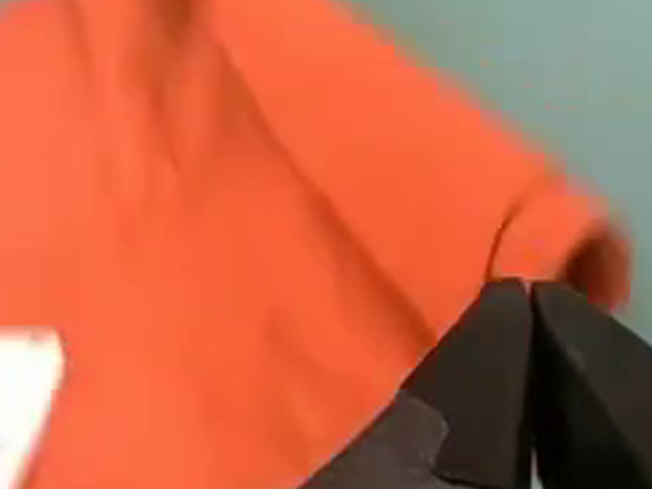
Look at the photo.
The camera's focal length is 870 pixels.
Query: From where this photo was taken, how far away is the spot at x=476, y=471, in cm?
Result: 6.2 centimeters
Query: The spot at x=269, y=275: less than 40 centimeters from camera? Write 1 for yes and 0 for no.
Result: 1
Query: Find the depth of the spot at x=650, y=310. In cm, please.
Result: 21.6 centimeters
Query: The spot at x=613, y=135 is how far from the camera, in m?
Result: 0.247 meters
